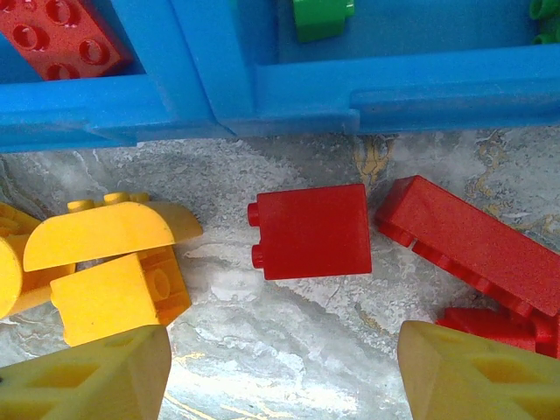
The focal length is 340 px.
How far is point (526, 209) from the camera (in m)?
0.14
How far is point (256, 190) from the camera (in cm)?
15.4
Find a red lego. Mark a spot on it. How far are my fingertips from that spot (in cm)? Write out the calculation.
Where the fingertips would meet: pixel (285, 339), depth ≈ 9.3 cm
Red lego: pixel (311, 229), depth ≈ 12.1 cm
Ahead = object depth - fingertip depth = 12.1 - 9.3 = 2.8 cm
Right of the fingertips ≈ 0.9 cm
Down from the fingertips ≈ -2.9 cm
Straight-line distance = √(ahead² + right² + down²) = √(2.8² + 0.9² + (-2.9)²) = 4.1 cm
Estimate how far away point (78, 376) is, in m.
0.07
